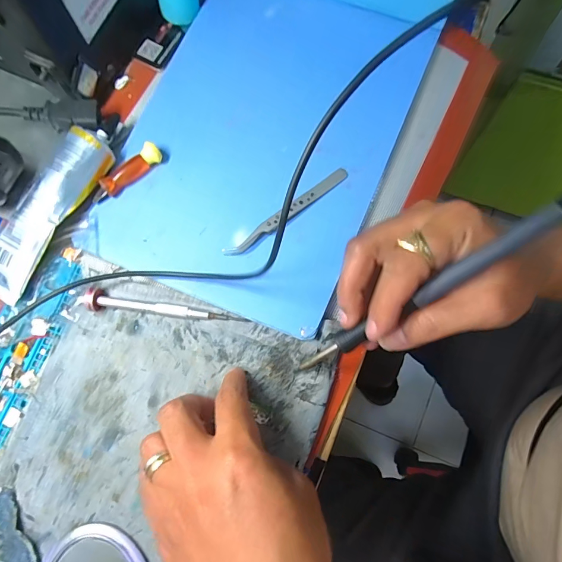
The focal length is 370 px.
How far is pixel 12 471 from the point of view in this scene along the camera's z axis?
24.3cm

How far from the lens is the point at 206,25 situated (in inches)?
14.65

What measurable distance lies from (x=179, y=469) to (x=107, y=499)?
3.92 inches

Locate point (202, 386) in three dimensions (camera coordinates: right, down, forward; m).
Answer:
(-0.059, 0.081, 0.262)

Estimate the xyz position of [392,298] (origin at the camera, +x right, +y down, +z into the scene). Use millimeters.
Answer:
(63, 13, 210)

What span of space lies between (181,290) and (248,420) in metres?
0.12

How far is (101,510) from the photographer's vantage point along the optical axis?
23.5cm

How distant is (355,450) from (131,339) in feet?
2.88

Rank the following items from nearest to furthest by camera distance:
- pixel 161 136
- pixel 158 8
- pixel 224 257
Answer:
pixel 224 257
pixel 161 136
pixel 158 8

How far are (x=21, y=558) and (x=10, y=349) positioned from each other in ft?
0.48

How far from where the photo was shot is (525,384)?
0.45 meters

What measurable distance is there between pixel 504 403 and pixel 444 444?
614 millimetres

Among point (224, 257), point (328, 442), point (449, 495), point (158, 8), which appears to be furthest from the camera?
point (449, 495)

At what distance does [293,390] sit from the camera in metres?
0.26

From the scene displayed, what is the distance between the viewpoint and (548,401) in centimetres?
41.3

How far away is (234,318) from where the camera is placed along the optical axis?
276 millimetres

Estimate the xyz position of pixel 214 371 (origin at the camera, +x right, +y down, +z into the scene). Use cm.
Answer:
(-5.0, 7.0, 26.6)

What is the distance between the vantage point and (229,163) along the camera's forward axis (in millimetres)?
347

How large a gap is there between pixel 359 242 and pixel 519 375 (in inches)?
14.58

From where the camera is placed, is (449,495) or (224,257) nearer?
(224,257)

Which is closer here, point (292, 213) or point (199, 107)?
point (292, 213)

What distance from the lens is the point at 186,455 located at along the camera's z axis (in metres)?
0.19
